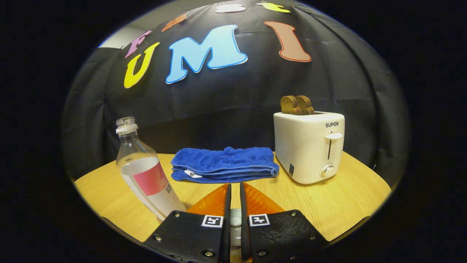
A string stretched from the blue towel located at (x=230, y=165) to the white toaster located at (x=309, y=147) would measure 19.8 centimetres.
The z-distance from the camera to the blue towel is 29.3 centimetres.
